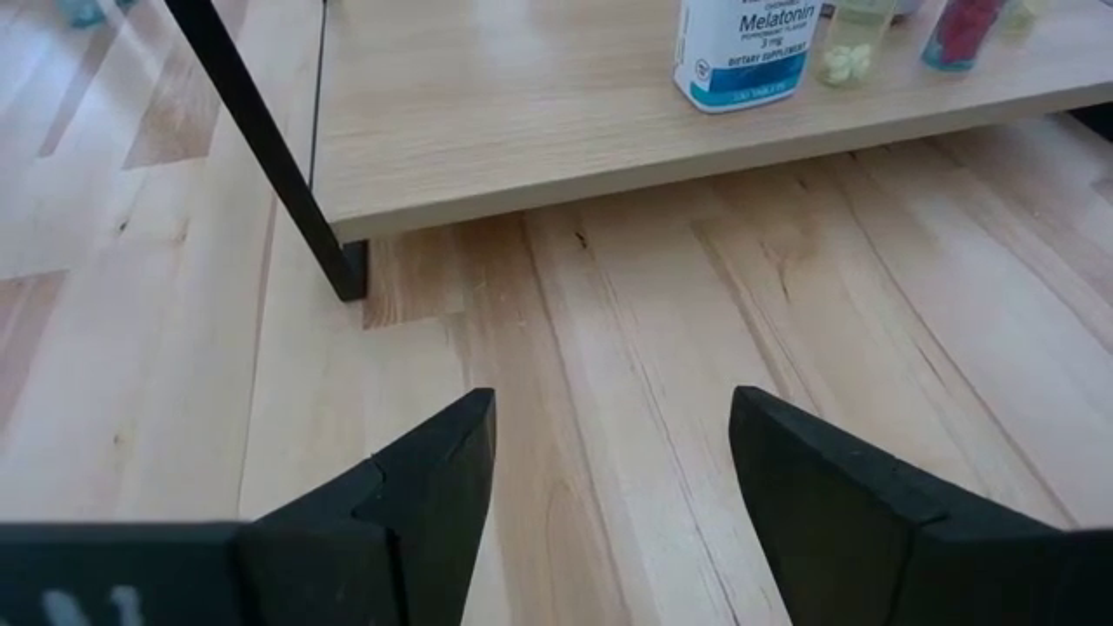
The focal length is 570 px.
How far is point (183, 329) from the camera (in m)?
0.244
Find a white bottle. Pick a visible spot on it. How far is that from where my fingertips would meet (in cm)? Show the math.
Where the fingertips would meet: at (626, 412), depth: about 10.9 cm
White bottle: at (743, 40), depth: about 21.8 cm
Forward = object depth - fingertip depth = 21.8 - 10.9 = 10.9 cm
Right of the fingertips: about 5.6 cm
Down from the fingertips: about -12.4 cm
Straight-line distance = sqrt(forward^2 + right^2 + down^2) = sqrt(10.9^2 + 5.6^2 + (-12.4)^2) = 17.4 cm
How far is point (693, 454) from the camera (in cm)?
20.3
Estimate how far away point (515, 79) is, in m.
0.272
